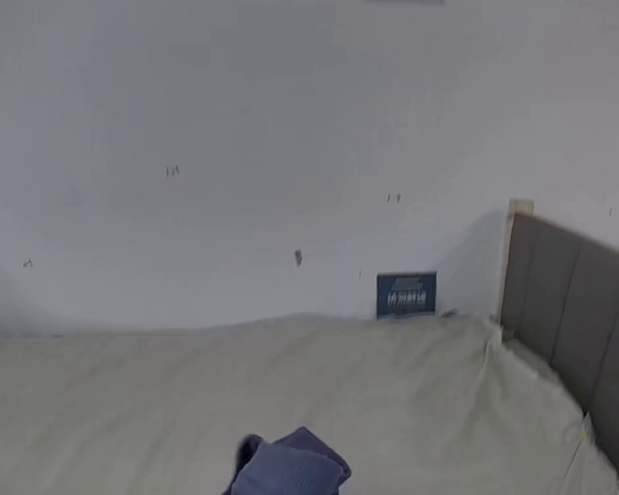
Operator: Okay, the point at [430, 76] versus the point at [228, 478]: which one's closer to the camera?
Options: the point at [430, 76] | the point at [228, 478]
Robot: the point at [228, 478]
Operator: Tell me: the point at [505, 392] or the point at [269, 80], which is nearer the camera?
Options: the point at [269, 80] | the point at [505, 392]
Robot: the point at [505, 392]
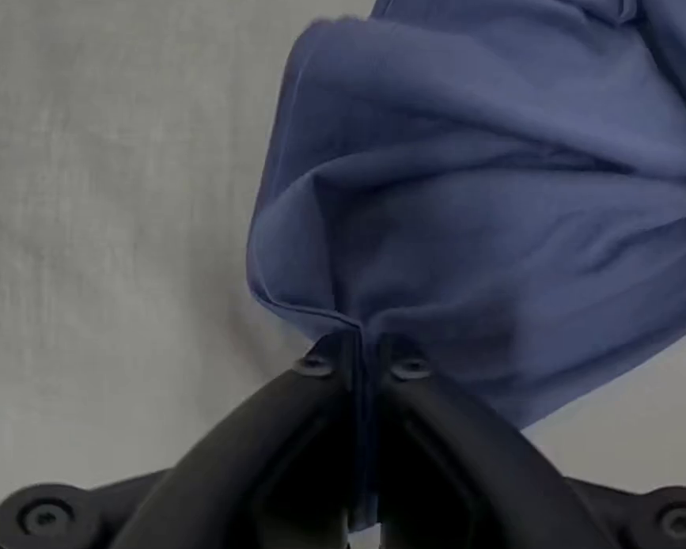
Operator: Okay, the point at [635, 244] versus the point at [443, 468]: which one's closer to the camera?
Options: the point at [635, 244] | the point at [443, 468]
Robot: the point at [443, 468]
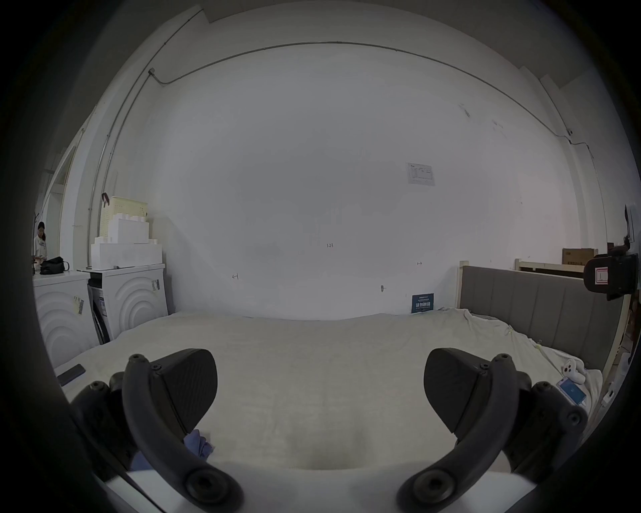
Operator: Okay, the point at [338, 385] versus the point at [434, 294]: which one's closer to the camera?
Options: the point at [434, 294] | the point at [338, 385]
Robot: the point at [338, 385]
